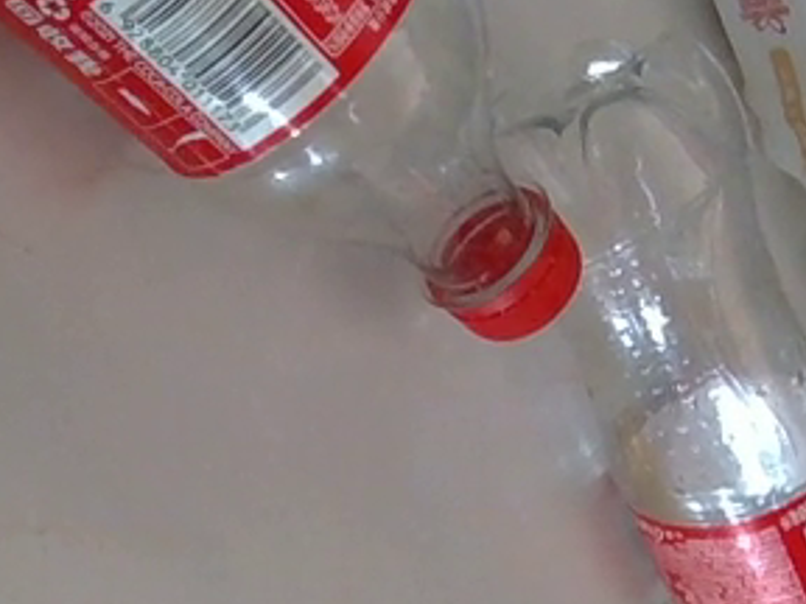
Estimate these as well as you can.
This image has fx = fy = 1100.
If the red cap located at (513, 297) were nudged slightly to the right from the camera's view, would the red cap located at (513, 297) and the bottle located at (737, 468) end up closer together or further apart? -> closer together
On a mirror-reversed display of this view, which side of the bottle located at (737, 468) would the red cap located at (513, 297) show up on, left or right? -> right
